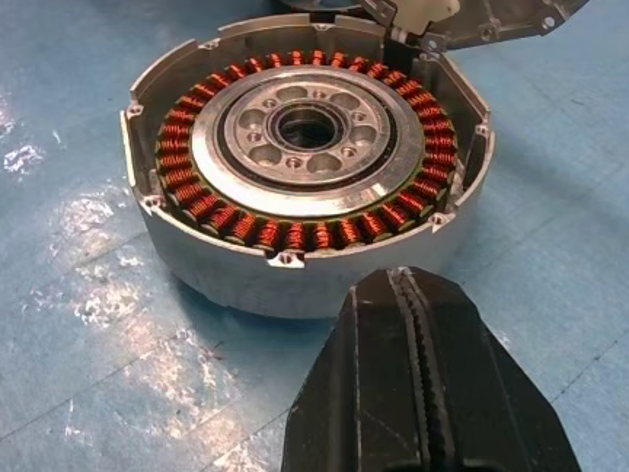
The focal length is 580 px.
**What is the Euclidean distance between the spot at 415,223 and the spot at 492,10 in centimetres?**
6.5 centimeters.

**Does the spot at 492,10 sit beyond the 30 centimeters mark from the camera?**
No.

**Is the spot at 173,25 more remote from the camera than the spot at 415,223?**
Yes.

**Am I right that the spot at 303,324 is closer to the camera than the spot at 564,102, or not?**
Yes.

